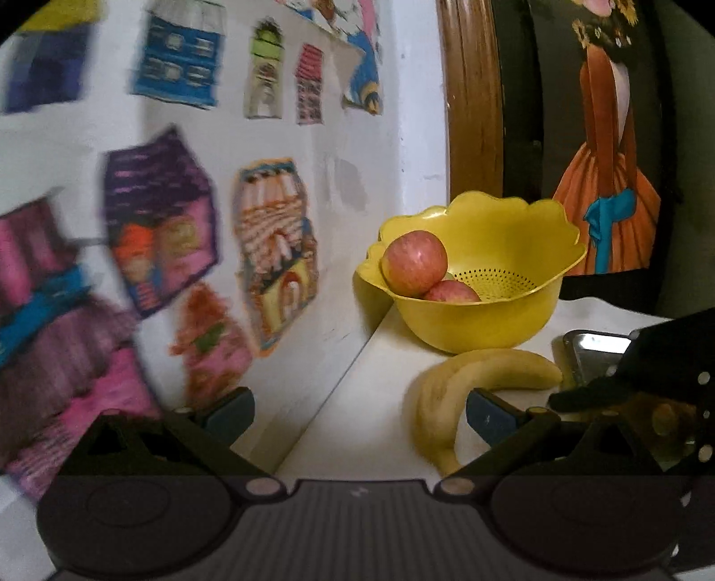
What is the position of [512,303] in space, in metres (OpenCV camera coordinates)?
(0.111, -0.005, 0.223)

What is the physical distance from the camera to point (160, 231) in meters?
0.10

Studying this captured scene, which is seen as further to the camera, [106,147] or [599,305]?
[599,305]

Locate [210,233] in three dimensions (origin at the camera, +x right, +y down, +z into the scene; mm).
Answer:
(-65, -33, 131)

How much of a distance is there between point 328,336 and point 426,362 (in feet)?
0.32

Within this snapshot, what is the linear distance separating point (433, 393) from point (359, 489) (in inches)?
6.83

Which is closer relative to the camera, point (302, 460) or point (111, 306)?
point (111, 306)

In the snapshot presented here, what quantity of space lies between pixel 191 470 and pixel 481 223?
384 millimetres

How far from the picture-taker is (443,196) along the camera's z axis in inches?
17.40

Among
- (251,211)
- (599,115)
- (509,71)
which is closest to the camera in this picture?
(251,211)

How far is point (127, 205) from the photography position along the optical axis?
8.9 cm

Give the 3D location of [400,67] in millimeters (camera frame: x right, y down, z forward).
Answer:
(57, -339, 370)

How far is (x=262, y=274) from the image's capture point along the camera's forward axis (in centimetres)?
16.9

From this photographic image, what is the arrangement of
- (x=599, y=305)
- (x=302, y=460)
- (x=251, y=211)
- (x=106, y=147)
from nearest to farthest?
(x=106, y=147) → (x=251, y=211) → (x=302, y=460) → (x=599, y=305)

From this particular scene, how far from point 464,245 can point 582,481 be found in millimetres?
360

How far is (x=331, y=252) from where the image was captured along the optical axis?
0.25m

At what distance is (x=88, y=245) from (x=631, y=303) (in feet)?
4.11

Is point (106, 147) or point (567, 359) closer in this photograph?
point (106, 147)

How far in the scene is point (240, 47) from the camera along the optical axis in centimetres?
12.0

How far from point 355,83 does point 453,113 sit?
0.624ft

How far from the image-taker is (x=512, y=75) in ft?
1.61

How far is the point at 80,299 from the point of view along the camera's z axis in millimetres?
77

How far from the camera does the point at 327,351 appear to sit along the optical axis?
0.880ft
